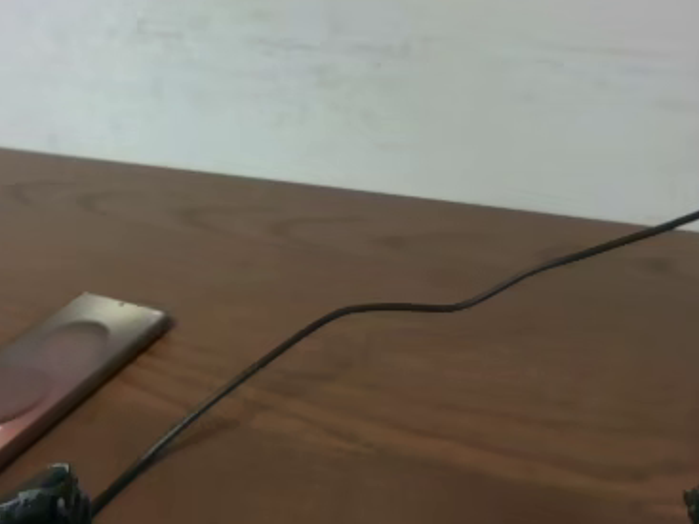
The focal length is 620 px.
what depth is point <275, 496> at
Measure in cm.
approx. 30.0 centimetres
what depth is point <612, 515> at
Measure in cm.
approx. 28.5 centimetres
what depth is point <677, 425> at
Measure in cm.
approx. 33.6 centimetres
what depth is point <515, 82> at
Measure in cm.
approx. 54.6 centimetres
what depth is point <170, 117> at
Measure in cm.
approx. 65.9 centimetres
